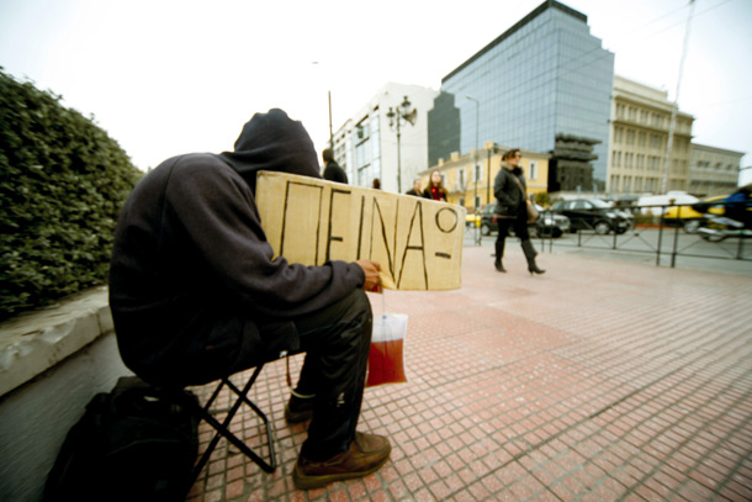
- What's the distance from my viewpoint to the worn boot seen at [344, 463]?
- Approx. 99.4cm.
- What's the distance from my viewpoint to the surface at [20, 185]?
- Approx. 100.4cm.
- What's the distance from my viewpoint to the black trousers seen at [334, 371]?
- Approx. 94.8cm.
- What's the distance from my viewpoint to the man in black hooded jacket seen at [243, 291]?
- Approx. 81.0cm.
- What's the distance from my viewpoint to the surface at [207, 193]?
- Approx. 80.2cm.
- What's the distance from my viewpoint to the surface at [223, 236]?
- Approx. 79.4cm.
